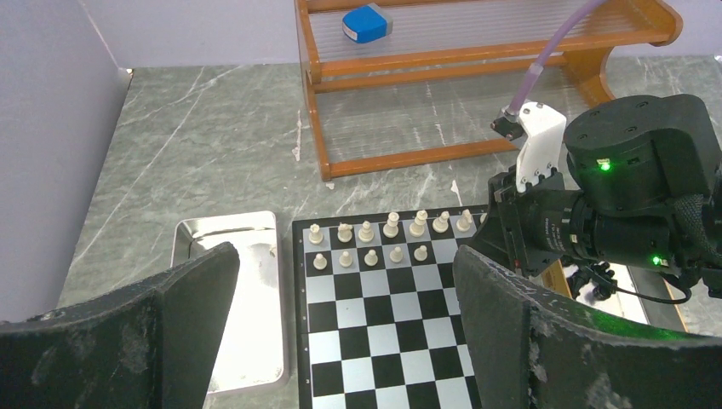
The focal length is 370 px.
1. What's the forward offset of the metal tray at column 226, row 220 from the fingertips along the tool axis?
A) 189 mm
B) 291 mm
A
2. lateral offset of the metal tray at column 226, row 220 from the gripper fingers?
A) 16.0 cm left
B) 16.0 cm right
A
